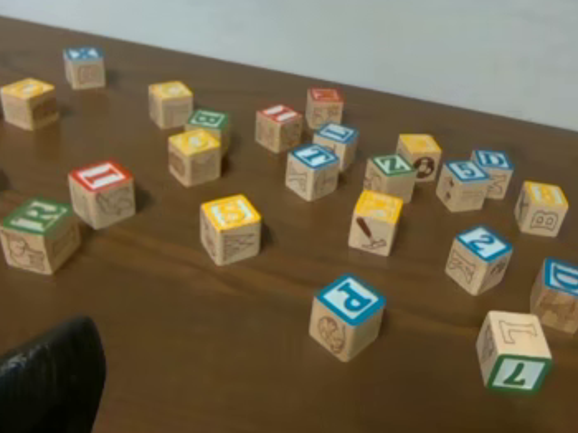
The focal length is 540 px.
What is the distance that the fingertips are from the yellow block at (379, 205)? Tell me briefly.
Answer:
About 0.28 m straight-line.
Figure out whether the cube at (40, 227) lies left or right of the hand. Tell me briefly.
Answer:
Left, that's it.
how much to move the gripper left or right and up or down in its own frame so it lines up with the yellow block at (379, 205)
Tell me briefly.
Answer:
It's 0.01 m to the right and 0.11 m down.
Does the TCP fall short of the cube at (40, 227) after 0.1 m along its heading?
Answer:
Yes
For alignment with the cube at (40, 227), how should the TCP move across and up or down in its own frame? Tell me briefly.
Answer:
Move 0.19 m to the left and 0.09 m down.
